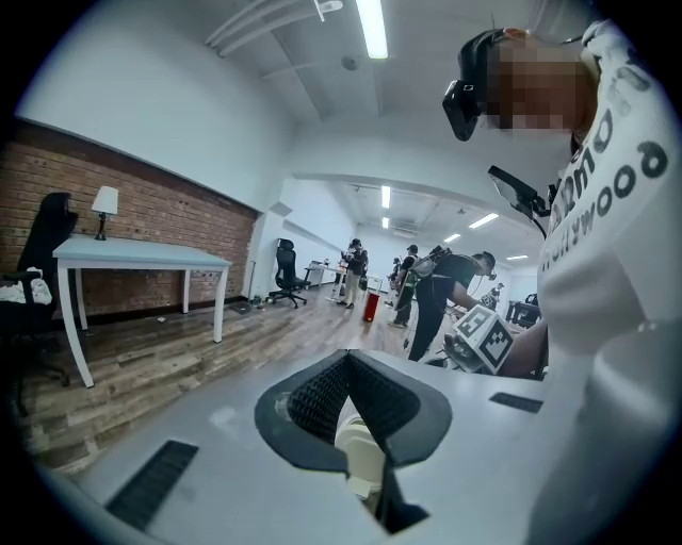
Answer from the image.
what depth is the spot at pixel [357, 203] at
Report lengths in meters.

Depth: 5.097 meters.

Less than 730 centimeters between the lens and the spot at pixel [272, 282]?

Yes

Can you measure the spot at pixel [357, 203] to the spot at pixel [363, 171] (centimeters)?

About 330.2 centimeters apart.

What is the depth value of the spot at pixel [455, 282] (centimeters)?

It's about 122.5 centimeters away.

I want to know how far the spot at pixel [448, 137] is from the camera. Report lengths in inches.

Around 62.7 inches.

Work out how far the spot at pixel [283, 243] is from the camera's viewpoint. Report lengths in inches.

The camera is 98.8 inches from the spot at pixel [283, 243].

